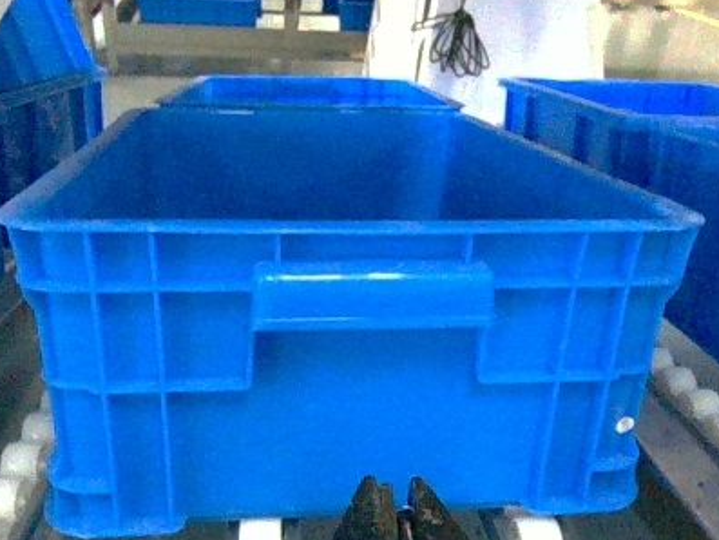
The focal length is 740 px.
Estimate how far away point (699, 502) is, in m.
0.371
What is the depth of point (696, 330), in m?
0.613
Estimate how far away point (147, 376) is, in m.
0.324
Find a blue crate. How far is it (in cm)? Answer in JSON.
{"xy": [290, 303], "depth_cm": 30.0}
